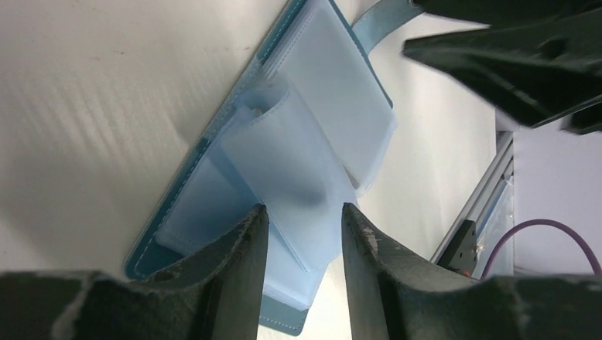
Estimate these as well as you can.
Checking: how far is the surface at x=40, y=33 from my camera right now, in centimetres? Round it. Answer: 10
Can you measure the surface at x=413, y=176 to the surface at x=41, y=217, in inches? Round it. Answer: 10
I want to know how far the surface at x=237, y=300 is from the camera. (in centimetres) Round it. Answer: 8
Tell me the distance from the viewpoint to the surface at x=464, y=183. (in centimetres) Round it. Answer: 37
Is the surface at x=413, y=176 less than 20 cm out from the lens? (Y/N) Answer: N
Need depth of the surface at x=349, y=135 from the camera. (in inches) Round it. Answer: 7
